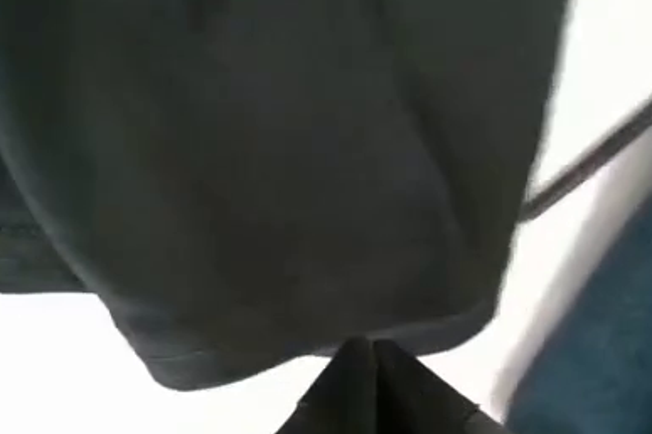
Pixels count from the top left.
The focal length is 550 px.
The black garment located at [213, 142], left or right of the fingertips, and how much? Round it. Write numbers in words. Left: three centimetres
The black garment located at [213, 142]: still ahead of the fingertips after they advance 1.4 centimetres in the direction they face? (Y/N) Y
How far is the black garment located at [213, 142] from the tool's pointing line, up or down, in the wrist camera image? Round it. Write numbers in words. Up: four centimetres
